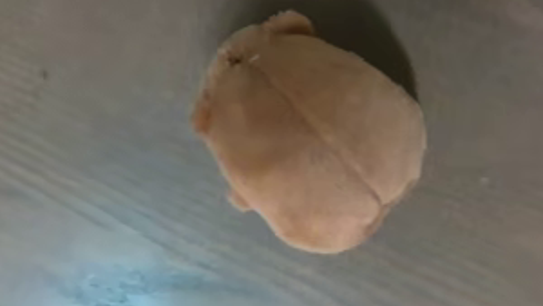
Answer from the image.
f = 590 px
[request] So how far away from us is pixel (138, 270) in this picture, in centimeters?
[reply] 32.0 centimeters
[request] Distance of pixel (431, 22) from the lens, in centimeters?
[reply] 33.6 centimeters
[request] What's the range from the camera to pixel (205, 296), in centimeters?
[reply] 32.2 centimeters
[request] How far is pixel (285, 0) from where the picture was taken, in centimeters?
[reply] 33.1 centimeters
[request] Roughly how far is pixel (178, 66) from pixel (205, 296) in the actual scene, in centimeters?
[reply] 12.8 centimeters
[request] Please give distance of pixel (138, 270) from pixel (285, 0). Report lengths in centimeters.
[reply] 16.7 centimeters
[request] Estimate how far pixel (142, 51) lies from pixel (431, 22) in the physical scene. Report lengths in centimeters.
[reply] 15.4 centimeters
